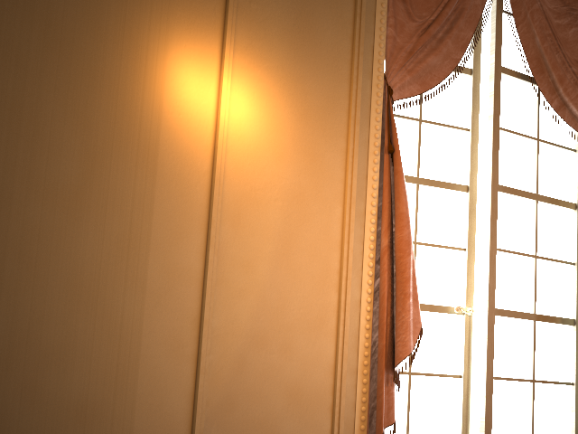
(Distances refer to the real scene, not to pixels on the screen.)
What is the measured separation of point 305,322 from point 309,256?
0.27 meters

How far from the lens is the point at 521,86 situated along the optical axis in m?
4.13

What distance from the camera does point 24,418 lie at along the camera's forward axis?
2.41m

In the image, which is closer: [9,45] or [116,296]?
[9,45]

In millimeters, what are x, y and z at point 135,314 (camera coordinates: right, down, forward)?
(-517, 330, 2752)

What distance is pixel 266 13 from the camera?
336cm

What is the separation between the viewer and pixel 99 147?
2726mm

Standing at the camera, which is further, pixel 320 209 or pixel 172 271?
pixel 320 209

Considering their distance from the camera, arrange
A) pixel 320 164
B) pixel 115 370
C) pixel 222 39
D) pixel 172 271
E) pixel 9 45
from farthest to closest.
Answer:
pixel 320 164
pixel 222 39
pixel 172 271
pixel 115 370
pixel 9 45

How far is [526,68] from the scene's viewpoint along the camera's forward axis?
13.7 feet

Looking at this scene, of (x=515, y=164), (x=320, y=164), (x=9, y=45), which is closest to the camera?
(x=9, y=45)

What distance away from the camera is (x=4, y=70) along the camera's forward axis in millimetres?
2469

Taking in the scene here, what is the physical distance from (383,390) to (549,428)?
1116 mm

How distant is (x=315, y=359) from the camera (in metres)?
3.25

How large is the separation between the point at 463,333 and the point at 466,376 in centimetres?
21

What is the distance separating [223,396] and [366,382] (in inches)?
26.9

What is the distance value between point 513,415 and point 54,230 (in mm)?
2348

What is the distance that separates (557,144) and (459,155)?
23.2 inches

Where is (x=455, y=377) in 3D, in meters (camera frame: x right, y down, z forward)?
(0.80, 0.77, 3.78)

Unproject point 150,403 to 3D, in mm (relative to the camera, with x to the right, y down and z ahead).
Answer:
(-472, 637, 2751)

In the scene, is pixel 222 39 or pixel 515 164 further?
pixel 515 164

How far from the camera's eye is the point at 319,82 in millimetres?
3476

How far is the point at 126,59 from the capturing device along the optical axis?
285cm
